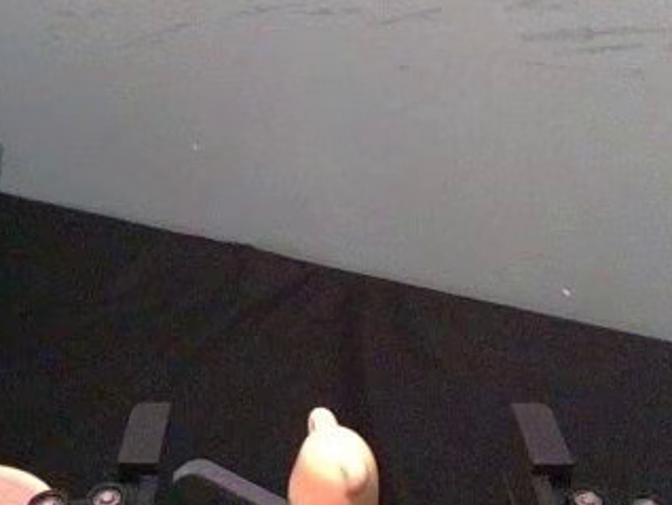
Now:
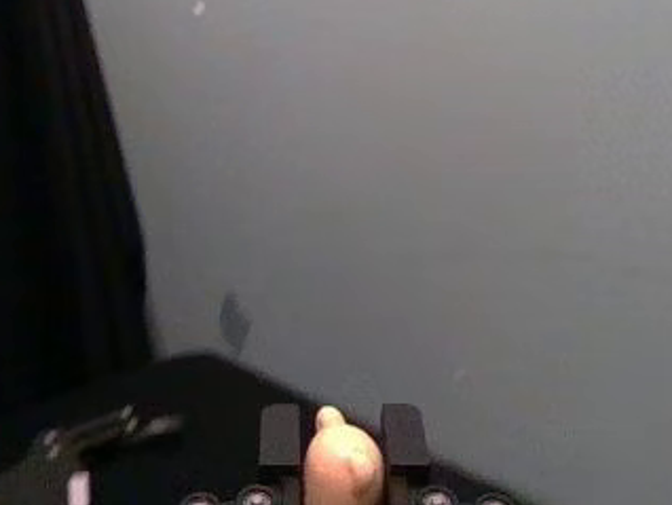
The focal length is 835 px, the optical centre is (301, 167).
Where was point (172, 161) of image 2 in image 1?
out of view
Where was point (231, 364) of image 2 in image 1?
out of view
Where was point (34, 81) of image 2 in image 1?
out of view
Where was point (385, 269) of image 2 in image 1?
[116, 58]
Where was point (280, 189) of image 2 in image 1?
out of view
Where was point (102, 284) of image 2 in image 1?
out of view
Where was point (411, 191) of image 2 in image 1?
out of view
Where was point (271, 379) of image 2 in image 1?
[31, 197]
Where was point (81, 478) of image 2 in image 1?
out of view
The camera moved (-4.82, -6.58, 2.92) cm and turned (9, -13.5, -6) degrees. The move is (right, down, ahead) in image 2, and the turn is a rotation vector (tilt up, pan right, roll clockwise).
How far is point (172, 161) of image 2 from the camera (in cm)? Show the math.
In image 1: out of view, so can't triangulate
Depth ~ 90.7 cm
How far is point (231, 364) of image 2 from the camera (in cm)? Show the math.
In image 1: out of view, so can't triangulate
Depth ~ 88.3 cm
